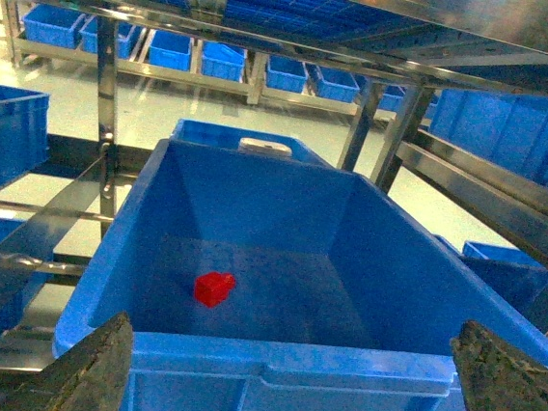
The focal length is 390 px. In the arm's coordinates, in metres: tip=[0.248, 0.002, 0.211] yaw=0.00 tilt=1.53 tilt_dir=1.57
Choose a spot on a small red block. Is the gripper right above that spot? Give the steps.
Small red block: pixel (215, 287)
Where the gripper would land: below the image
Gap right in the image ≈ -0.021 m
Gap up in the image ≈ 0.330 m
Image right, in the arm's axes = (cos(yaw), sin(yaw)) = (cos(0.00), sin(0.00)) = (1.000, 0.000)
Image up, in the arm's axes = (-sin(yaw), cos(yaw)) = (0.000, 1.000)
Move = gap right * image right + gap up * image up = -0.021 * (1.000, 0.000) + 0.330 * (0.000, 1.000) = (-0.021, 0.330) m
Target = tip + move = (0.248, 0.002) + (-0.021, 0.330) = (0.227, 0.332) m
Distance to move = sqrt((-0.021)^2 + 0.330^2) = 0.331 m
Lined up (within 0.02 m)? 0.331 >= 0.02, so no
